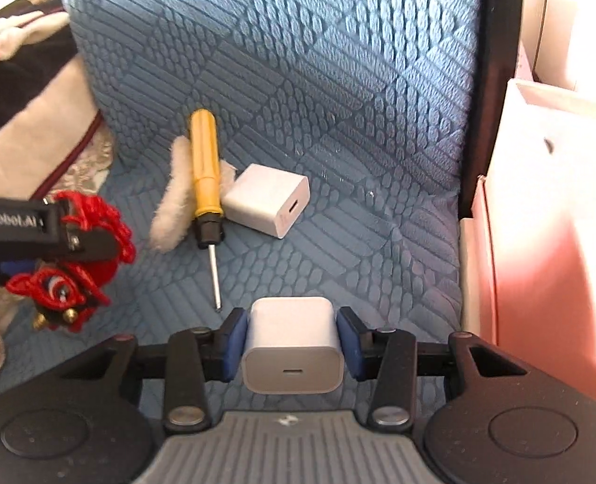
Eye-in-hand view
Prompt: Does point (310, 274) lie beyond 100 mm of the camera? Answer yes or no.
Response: yes

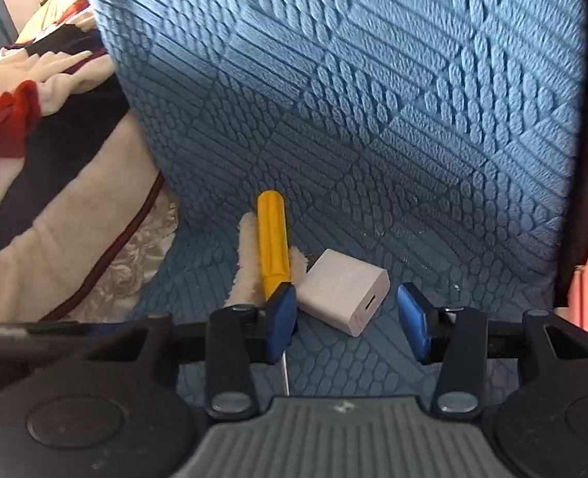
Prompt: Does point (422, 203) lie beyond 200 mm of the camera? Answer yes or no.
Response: yes

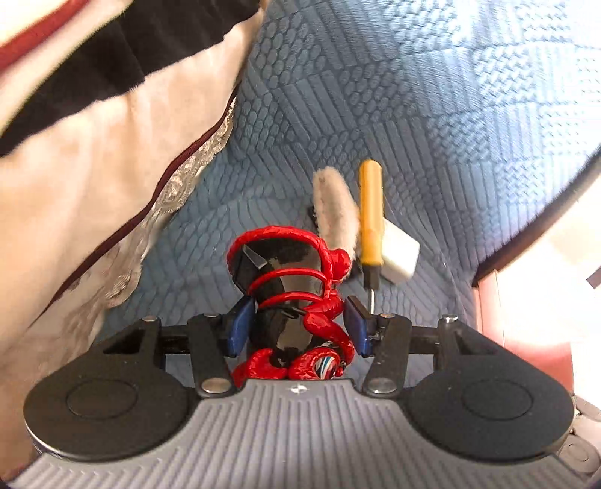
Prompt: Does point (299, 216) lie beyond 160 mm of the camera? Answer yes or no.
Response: yes

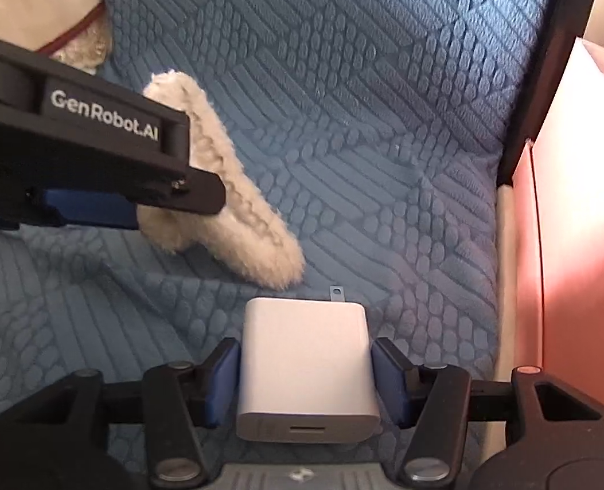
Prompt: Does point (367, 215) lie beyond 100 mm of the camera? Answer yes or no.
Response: yes

